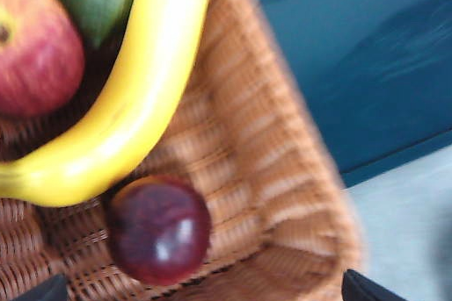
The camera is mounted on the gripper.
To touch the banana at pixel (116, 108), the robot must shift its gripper 51 mm to the left, 35 mm up and 117 mm forward.
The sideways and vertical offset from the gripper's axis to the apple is 96 mm to the left and 67 mm up.
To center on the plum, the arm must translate left.
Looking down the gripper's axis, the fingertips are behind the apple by 100 mm.
